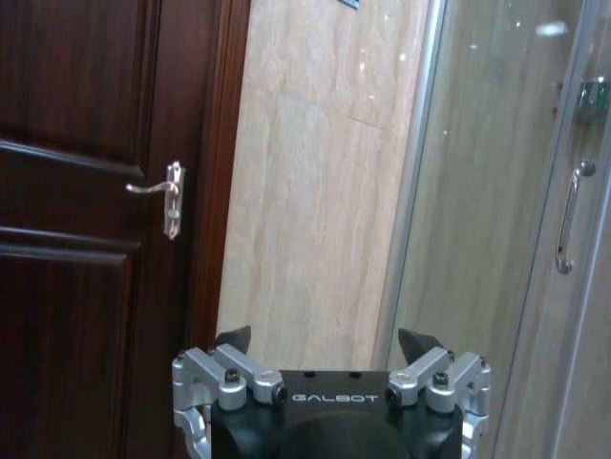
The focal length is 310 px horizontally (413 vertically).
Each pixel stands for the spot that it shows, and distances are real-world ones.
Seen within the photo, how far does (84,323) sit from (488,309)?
91.5 centimetres

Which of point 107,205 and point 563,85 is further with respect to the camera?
point 107,205

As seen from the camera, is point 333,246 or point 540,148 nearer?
point 540,148

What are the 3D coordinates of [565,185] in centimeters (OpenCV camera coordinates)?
(46.1, -6.8, 55.8)

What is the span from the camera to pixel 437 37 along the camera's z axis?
2.859 feet

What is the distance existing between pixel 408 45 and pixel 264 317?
68.2 cm

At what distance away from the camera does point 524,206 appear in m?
0.622

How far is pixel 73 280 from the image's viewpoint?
716 mm

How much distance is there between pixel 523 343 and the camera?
1.967ft

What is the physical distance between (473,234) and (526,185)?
0.134 m

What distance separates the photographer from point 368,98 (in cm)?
84.2

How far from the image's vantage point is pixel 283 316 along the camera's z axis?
2.708 feet

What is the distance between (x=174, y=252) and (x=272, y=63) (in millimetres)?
420

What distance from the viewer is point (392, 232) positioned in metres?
0.923

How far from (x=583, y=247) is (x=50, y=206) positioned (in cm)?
105.8

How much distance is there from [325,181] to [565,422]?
609 mm

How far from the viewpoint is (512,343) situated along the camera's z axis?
61.7 centimetres

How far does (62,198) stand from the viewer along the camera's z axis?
0.686 meters

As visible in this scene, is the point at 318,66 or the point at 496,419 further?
the point at 318,66

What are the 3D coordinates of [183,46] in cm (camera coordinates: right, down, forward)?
(-28.8, -32.8, 72.3)

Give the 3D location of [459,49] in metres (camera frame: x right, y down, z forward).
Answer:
(0.393, -0.362, 0.808)
